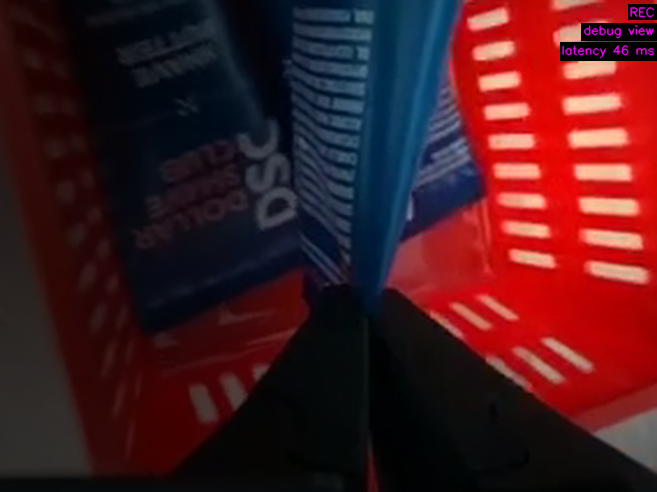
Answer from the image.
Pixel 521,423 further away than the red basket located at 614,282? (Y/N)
N.
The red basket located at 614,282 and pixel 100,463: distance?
Approx. 107 millimetres.
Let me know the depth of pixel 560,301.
Approx. 171 millimetres.
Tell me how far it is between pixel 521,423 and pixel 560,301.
Approx. 107 millimetres.
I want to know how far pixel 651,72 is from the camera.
Approx. 136 millimetres.
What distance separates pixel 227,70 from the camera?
Approx. 142 millimetres.
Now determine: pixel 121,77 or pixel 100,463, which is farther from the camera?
Pixel 121,77.
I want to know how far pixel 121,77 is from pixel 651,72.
Approx. 96 millimetres.
